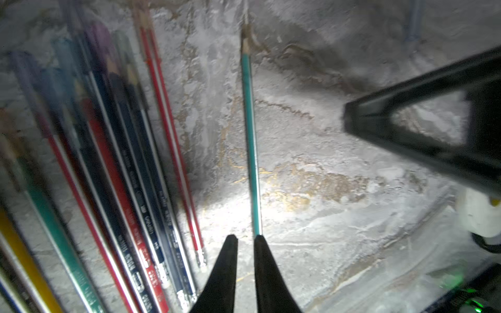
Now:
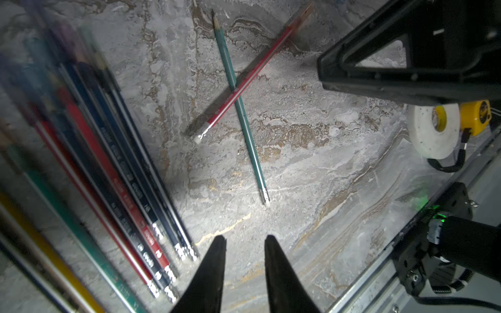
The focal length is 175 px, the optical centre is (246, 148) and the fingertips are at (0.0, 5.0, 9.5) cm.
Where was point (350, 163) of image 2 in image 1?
[383, 225]
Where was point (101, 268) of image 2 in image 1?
[88, 303]
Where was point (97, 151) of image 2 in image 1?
[113, 175]
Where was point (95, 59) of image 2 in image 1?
[127, 71]
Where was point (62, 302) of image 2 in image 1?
out of view
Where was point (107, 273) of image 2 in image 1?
[94, 309]
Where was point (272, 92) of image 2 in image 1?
[313, 134]
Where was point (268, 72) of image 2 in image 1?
[312, 110]
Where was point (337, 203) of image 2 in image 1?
[361, 268]
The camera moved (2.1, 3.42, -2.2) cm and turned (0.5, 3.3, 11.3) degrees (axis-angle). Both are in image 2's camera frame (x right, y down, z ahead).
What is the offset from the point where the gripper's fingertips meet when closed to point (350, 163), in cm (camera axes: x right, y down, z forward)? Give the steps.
Same point in image 1: (383, 225)
Lens distortion: small, but non-square pixels can throw off triangulation
Depth ~ 22.6 cm
Right of the camera = (x - centre x) * depth / focal length = (350 - 246) * 22.6 / 175 = 13.4 cm
Down from the camera = (y - centre y) * depth / focal length = (163 - 148) * 22.6 / 175 = 1.9 cm
Offset = (right, down, depth) - fingertips = (13.4, 1.9, 22.6) - (0.0, 5.0, 9.5) = (13.4, -3.1, 13.1) cm
Would closing now pinch that exact spot? no
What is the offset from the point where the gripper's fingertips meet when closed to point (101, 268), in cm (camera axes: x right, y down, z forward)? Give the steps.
Same point in image 1: (88, 303)
Lens distortion: small
With the camera's turn undone = (88, 303) rotated by (-0.5, -3.3, -11.3) degrees = (104, 345)
Parallax in y = 345 - 268 = 77 px
Pixels from centre = 345 - 148 = 197 px
Depth = (focal length * move down - pixels from centre * move ahead) / parallax = (175 * 3.42 - 197 * (-2.2)) / 77 = (598.5 - (-433.4)) / 77 = 1031.9 / 77 = 13.4 cm
Right of the camera ~ -11.1 cm
Down from the camera ~ 8.6 cm
Offset = (right, down, depth) - fingertips = (-11.1, 8.6, 13.4) - (0.0, 5.0, 9.5) = (-11.1, 3.6, 3.9) cm
Would closing now pinch that exact spot? no
